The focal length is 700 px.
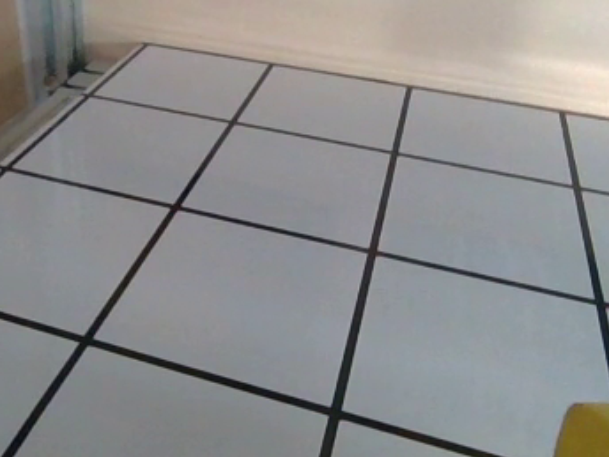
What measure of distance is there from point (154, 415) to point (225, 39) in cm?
33.5

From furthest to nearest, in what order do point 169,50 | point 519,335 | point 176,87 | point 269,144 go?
point 169,50 → point 176,87 → point 269,144 → point 519,335

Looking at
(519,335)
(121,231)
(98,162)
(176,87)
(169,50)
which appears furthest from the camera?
(169,50)

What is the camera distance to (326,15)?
0.488 metres

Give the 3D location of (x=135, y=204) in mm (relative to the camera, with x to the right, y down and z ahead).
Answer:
(-87, -12, 351)

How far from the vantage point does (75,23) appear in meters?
0.517

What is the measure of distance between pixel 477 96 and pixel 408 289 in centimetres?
22.5

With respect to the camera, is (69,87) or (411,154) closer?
(411,154)

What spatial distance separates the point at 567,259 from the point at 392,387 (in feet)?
0.426

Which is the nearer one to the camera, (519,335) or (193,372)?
(193,372)

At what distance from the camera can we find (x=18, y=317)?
277mm

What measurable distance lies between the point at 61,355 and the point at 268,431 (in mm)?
85

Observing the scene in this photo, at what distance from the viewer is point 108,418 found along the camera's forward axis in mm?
244

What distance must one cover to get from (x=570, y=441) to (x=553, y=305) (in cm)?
23.9

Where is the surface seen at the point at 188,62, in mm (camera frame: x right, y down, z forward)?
(-85, -122, 502)

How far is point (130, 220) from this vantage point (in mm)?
339

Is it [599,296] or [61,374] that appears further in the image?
[599,296]

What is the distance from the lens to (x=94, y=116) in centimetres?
42.2

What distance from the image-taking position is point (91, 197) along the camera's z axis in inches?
13.85

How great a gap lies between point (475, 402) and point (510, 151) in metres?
0.207

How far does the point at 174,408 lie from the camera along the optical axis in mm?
252

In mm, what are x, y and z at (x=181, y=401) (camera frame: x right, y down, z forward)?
(-45, 62, 255)

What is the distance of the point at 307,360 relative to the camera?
0.918ft
